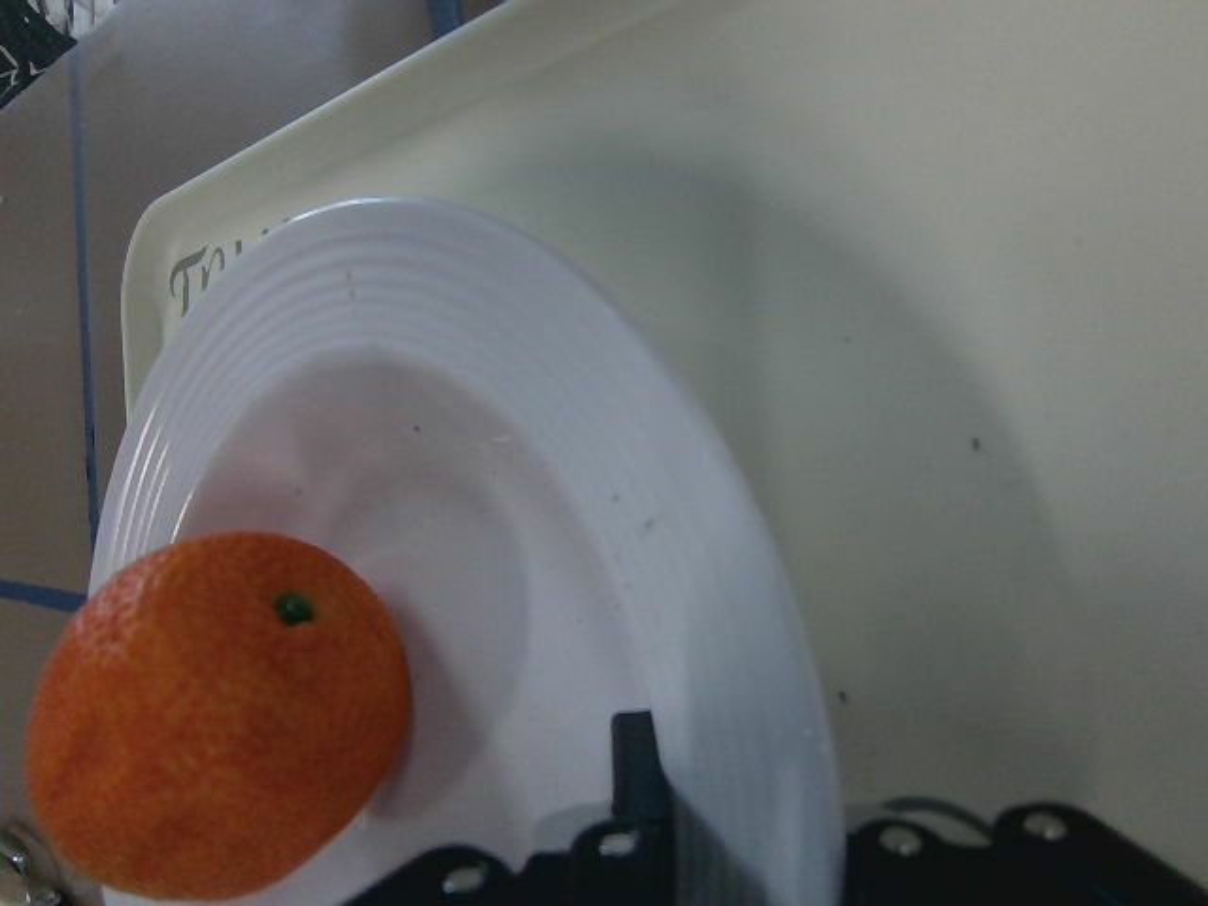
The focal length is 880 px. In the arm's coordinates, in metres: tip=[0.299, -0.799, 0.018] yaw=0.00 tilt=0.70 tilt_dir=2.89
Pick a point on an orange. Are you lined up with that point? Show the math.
Orange: at (219, 712)
Spot straight below the gripper: (714, 751)
Offset right in the picture ≈ -0.068 m
Offset up in the picture ≈ 0.011 m
Picture right, in the arm's axes = (cos(yaw), sin(yaw)) = (cos(0.00), sin(0.00)) = (1.000, 0.000)
Picture up, in the arm's axes = (-sin(yaw), cos(yaw)) = (0.000, 1.000)
Move = offset right * picture right + offset up * picture up = -0.068 * (1.000, 0.000) + 0.011 * (0.000, 1.000) = (-0.068, 0.011) m
Goal = tip + move = (0.299, -0.799) + (-0.068, 0.011) = (0.231, -0.788) m
Length of the move = sqrt((-0.068)^2 + 0.011^2) = 0.069 m
Lined up (within 0.02 m)? 0.069 >= 0.02, so no
